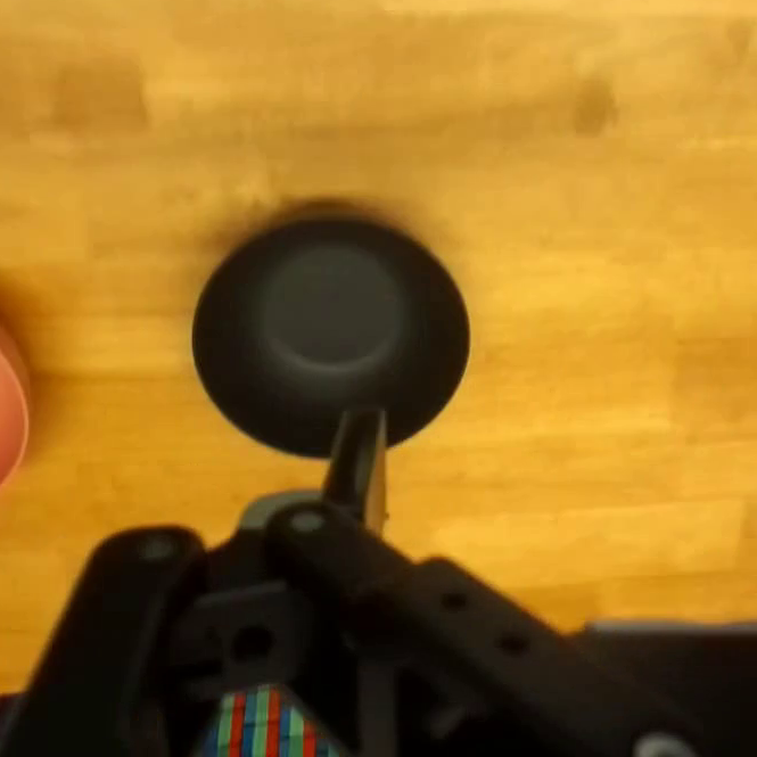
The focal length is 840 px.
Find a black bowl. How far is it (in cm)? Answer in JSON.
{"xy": [329, 334], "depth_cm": 57.7}
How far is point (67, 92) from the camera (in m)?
0.502
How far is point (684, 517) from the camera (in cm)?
70.3
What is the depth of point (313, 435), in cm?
55.7
